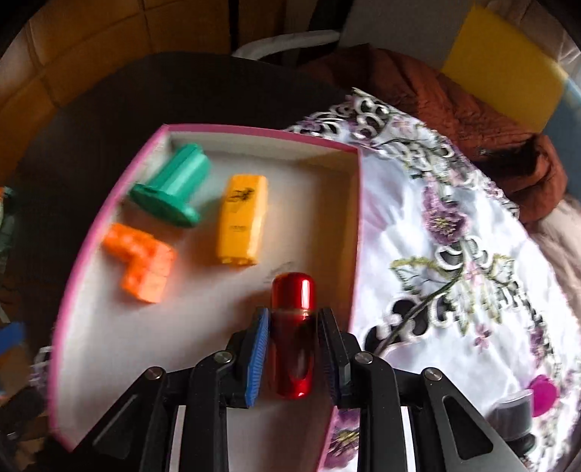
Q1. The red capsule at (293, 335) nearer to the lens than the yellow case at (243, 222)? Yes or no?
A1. Yes

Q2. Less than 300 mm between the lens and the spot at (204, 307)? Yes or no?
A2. Yes

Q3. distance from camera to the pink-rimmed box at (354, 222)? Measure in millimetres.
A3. 150 mm.

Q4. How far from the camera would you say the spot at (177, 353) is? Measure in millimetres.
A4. 123 mm.

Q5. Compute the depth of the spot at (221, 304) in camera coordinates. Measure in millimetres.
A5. It's roughly 141 mm from the lens.

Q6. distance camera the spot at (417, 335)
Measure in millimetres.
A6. About 139 mm from the camera.

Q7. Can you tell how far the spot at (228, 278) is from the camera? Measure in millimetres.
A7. It's about 150 mm away.

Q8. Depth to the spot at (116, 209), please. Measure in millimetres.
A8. It's about 151 mm away.

